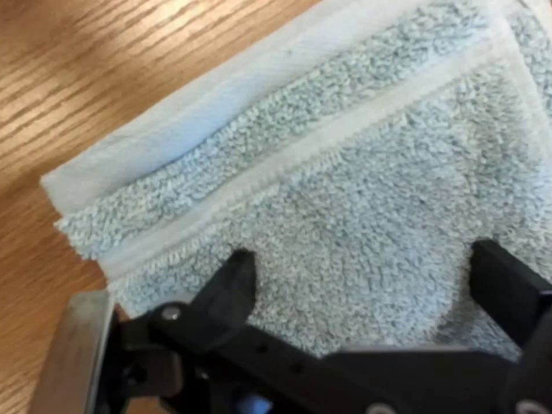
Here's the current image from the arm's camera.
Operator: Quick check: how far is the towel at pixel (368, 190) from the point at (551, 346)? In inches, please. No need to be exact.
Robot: Just about 3 inches.
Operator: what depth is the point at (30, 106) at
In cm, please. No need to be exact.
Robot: It's about 15 centimeters away.
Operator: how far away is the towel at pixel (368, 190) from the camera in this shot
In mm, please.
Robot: Approximately 148 millimeters.
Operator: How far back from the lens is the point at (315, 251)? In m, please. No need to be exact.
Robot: 0.15 meters.
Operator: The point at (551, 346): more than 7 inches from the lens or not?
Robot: No
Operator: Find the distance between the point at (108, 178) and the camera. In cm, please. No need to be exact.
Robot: Roughly 15 centimeters.
